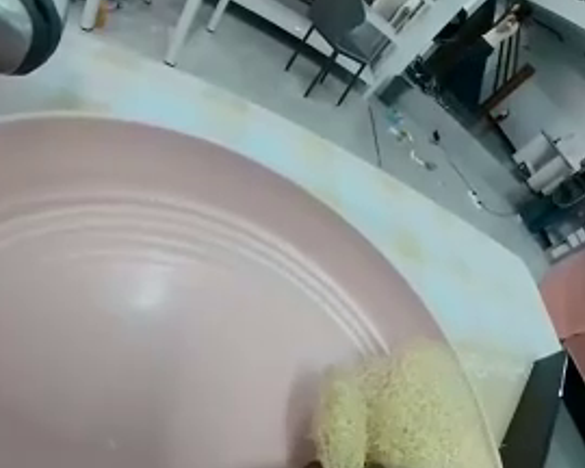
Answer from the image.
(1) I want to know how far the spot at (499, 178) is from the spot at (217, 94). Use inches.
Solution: Just about 191.3 in.
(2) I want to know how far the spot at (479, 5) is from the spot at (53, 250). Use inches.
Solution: Just about 234.3 in.
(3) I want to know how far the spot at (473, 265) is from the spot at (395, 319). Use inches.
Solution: Just about 7.3 in.
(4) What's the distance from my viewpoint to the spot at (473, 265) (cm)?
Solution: 27.7 cm from the camera.
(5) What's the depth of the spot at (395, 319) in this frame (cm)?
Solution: It's 13.9 cm away.
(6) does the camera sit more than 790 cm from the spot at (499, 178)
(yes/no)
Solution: no
